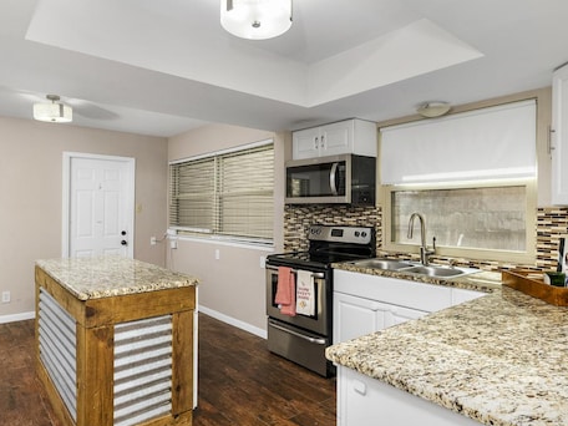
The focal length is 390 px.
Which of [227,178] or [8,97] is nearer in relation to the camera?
[8,97]

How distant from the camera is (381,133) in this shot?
3.53 meters

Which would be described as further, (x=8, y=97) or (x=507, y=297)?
(x=8, y=97)

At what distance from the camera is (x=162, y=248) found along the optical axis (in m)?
5.72

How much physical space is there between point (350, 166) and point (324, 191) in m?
0.33

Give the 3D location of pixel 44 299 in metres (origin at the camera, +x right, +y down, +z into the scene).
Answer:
(-1.75, 0.63, 2.76)

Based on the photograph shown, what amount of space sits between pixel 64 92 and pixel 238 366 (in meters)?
2.52

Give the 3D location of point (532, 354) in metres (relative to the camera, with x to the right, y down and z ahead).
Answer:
(0.70, 0.40, 1.16)

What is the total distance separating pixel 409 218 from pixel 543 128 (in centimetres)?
114

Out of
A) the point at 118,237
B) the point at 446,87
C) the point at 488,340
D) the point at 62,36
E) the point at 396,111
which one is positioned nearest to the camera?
the point at 488,340

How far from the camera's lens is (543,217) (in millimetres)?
2614

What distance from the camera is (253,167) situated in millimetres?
4454

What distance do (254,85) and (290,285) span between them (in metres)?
1.66

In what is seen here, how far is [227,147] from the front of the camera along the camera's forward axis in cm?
468

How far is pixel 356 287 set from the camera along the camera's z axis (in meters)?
3.02

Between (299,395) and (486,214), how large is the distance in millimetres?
1867

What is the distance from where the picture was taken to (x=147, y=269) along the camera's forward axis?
2616 mm

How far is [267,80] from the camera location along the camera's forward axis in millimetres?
2755

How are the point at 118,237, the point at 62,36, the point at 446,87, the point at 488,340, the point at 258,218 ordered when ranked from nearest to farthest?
the point at 488,340, the point at 62,36, the point at 446,87, the point at 258,218, the point at 118,237

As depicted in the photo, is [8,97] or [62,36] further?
[8,97]

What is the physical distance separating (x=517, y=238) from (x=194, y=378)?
2308 mm

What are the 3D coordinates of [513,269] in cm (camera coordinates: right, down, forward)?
(144, 36, 259)

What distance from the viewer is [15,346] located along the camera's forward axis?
360 centimetres
